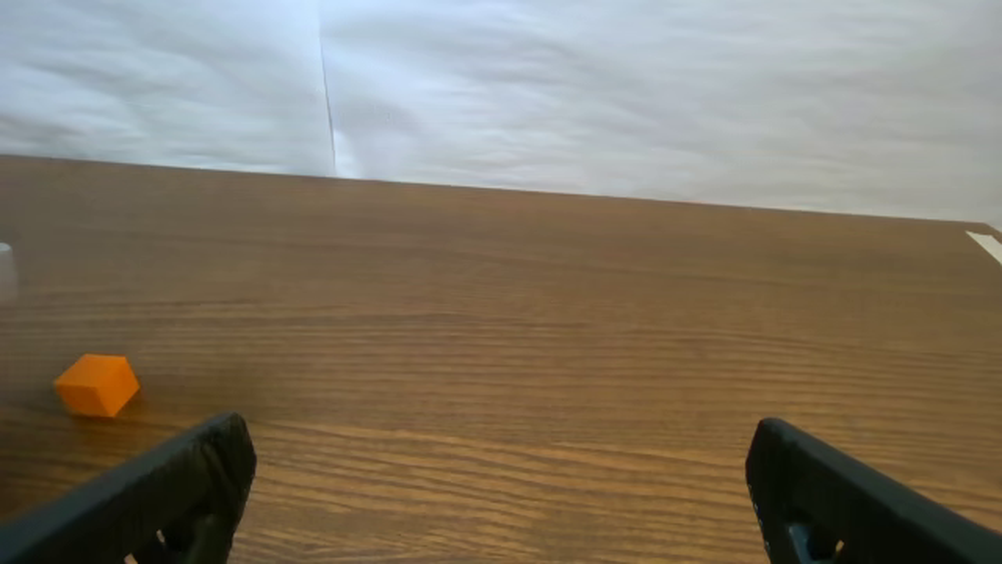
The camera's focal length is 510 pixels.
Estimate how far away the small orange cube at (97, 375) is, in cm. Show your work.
Physical span: about 3.7 cm
Endpoints: (97, 354), (97, 415)
Apparent span = 415 - 354 = 61 px
Depth = focal length * physical span / apparent span = 510 * 3.7 / 61 = 30.9 cm
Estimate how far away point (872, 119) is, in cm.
57.2
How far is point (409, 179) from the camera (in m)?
0.643
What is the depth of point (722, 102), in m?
0.570
